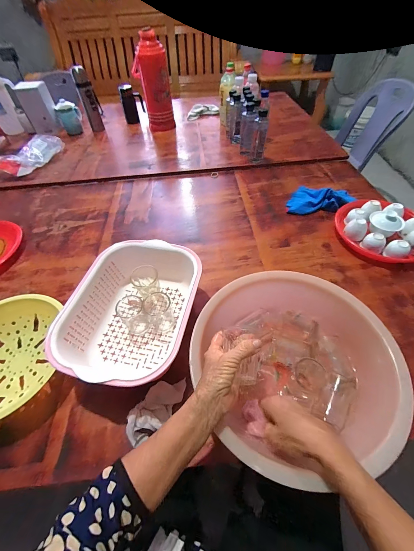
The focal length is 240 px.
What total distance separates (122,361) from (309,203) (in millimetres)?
693

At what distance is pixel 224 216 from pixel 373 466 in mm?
659

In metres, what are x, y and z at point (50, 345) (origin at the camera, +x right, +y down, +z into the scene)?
(-0.262, 0.117, 0.396)

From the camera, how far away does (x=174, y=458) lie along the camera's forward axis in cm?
28.1

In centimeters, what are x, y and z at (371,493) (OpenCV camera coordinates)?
(16.3, 21.8, 23.7)

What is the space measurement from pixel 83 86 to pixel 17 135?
51.0 centimetres

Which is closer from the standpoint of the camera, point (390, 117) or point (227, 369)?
point (227, 369)

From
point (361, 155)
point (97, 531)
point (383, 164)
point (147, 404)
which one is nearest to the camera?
point (97, 531)

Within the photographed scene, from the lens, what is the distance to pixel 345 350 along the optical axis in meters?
0.453

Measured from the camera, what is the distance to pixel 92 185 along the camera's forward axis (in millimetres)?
910

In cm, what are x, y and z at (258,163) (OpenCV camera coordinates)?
(20.7, -44.9, 95.3)

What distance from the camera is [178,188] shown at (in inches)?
34.72

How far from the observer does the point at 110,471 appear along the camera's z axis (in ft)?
0.909

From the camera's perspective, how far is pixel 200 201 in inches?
32.59

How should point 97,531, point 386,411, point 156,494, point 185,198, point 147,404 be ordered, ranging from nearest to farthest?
1. point 97,531
2. point 156,494
3. point 386,411
4. point 147,404
5. point 185,198

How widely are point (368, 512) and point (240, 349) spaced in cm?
19.6

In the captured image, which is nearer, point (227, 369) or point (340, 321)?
point (227, 369)

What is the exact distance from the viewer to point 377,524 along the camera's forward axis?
0.223 metres

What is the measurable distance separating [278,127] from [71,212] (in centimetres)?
94.4

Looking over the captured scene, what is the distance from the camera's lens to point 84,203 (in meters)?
0.853

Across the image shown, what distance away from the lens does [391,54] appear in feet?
5.640

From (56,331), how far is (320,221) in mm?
732

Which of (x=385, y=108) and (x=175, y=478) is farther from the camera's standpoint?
(x=385, y=108)
